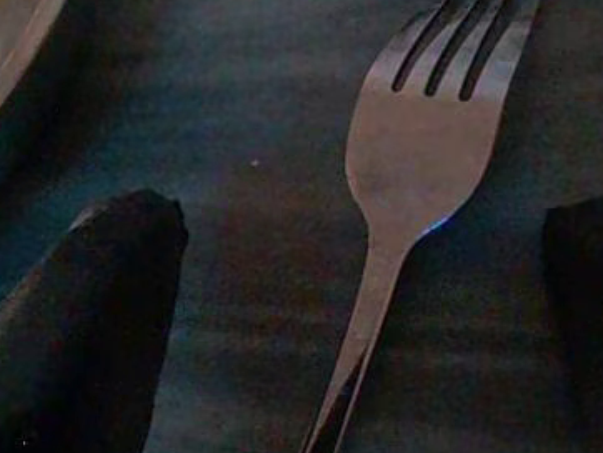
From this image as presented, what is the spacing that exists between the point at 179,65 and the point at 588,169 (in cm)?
8.0

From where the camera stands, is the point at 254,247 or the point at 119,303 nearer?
the point at 119,303

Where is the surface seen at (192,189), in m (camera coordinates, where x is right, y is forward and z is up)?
(-0.019, 0.121, 0.007)

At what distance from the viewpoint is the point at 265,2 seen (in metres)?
0.136

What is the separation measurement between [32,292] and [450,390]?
2.16 inches

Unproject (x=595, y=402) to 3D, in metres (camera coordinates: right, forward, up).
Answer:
(0.036, 0.086, -0.022)

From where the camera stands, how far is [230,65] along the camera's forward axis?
13.2 centimetres

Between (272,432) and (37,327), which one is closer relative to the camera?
(37,327)

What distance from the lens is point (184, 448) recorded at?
0.099 meters

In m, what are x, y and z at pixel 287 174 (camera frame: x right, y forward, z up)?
(-0.003, 0.116, 0.009)

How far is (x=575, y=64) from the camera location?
0.110m

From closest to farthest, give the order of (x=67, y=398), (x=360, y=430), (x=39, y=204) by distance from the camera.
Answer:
(x=67, y=398) < (x=360, y=430) < (x=39, y=204)

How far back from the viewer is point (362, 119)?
0.112 metres

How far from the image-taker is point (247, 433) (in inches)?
3.84

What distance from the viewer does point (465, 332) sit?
0.096m

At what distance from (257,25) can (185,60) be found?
1.6cm

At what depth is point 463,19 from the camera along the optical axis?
118 millimetres

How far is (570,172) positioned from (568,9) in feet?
0.107

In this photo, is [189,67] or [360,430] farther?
[189,67]

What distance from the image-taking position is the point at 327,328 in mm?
102

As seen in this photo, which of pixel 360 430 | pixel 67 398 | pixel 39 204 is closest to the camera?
pixel 67 398

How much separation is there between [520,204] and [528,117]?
16 mm
